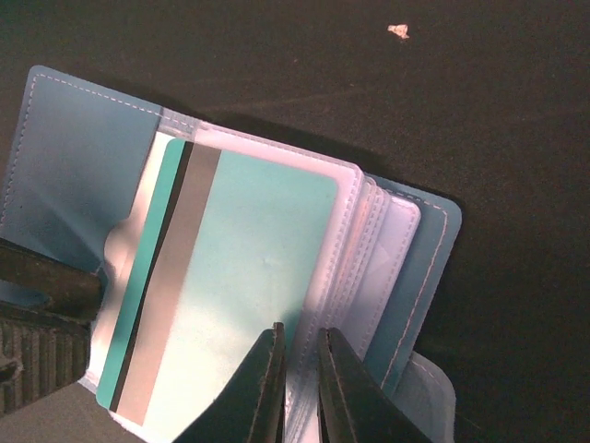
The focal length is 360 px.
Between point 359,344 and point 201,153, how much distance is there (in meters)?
0.070

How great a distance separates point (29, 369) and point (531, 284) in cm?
12.7

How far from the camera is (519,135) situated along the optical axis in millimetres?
93

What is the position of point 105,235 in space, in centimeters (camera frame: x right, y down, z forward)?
(-6.6, 0.5, 12.7)

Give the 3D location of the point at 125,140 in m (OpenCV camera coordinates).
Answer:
(-0.059, -0.029, 0.128)

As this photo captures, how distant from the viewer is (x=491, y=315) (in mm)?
92

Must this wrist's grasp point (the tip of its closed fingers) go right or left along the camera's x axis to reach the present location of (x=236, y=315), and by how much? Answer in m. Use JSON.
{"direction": "left", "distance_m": 0.018}

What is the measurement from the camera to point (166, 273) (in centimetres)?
10.6

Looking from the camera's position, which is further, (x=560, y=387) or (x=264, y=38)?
(x=264, y=38)

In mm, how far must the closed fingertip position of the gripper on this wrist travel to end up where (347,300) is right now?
17

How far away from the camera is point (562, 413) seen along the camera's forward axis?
8.5 cm

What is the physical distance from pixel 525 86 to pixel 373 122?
40 mm

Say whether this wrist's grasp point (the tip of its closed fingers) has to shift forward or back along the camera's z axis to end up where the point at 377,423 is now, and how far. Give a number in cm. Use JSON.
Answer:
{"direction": "back", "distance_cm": 4.3}

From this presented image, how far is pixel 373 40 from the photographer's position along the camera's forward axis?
0.354ft

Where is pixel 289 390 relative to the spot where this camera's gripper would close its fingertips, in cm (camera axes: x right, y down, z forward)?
(-0.3, 1.2, 0.0)

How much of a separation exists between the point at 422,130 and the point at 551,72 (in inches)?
1.35

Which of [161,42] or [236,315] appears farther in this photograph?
[161,42]

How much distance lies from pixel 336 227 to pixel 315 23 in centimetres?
6.8

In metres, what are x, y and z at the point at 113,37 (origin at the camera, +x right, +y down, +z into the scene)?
(-0.070, -0.073, 0.141)

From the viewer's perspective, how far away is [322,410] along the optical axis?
0.282 feet

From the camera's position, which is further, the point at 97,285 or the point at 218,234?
the point at 97,285

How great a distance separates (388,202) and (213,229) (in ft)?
0.160

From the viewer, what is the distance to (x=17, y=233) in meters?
0.143

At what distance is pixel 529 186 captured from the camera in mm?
92

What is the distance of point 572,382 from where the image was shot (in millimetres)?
85
